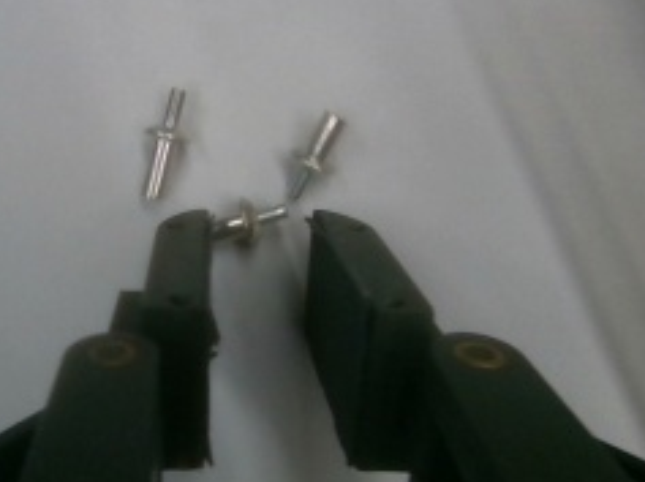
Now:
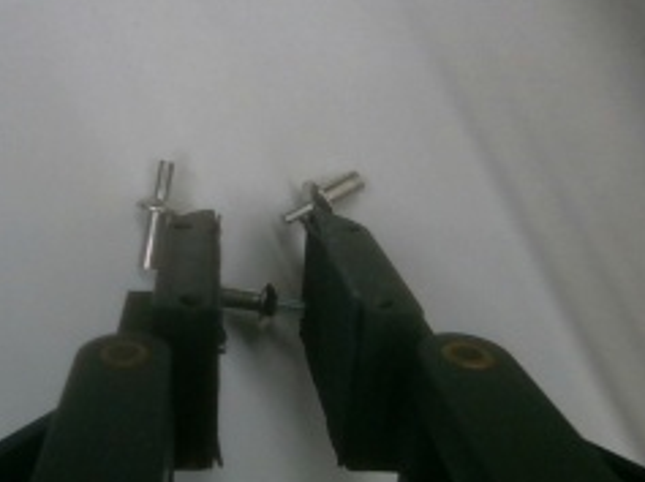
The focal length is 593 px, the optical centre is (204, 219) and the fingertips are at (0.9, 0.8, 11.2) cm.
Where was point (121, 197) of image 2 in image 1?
[127, 127]
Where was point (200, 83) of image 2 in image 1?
[215, 18]
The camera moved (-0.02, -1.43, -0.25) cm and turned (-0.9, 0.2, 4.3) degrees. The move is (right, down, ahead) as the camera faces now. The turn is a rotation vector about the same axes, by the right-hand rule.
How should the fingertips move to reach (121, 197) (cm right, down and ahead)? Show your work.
Match in image 1: (127, 127)
Lens distortion: small
With the camera's turn undone = (127, 127) rotated by (0.9, -0.2, -4.3) degrees = (118, 124)
Shift in y = 124 - 197 = -73 px
Pixels from centre = 124 - 219 = -95 px
Depth = (focal length · move down - pixels from centre · move ahead) / shift = (593 · (-1.43) - (-95) · (-0.25)) / (-73) = (-847.99 - 23.75) / (-73) = -871.74 / (-73) = 11.9 cm
Right of the camera = (x - centre x) · depth / focal length = (121 - 204) · 11.9 / 593 = -1.7 cm
Down from the camera = (y - centre y) · depth / focal length = (197 - 219) · 11.9 / 593 = -0.4 cm
Offset = (right, down, depth) - fingertips = (-1.7, -0.4, 11.9) - (0.9, 0.8, 11.2) = (-2.6, -1.2, 0.7) cm
Between the fingers? maybe
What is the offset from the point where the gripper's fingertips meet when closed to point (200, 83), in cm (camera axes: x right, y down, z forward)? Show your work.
Match in image 1: (215, 18)
Lens distortion: small
With the camera's turn undone = (215, 18) rotated by (0.9, -0.2, -4.3) degrees = (197, 7)
Shift in y = 7 - 83 = -76 px
Pixels from centre = 7 - 219 = -212 px
Depth = (focal length · move down - pixels from centre · move ahead) / shift = (593 · (-1.43) - (-212) · (-0.25)) / (-76) = (-847.99 - 53) / (-76) = -900.99 / (-76) = 11.9 cm
Right of the camera = (x - centre x) · depth / focal length = (200 - 204) · 11.9 / 593 = -0.1 cm
Down from the camera = (y - centre y) · depth / focal length = (83 - 219) · 11.9 / 593 = -2.7 cm
Offset = (right, down, depth) - fingertips = (-0.1, -2.7, 11.9) - (0.9, 0.8, 11.2) = (-1.0, -3.5, 0.7) cm
Between the fingers? no
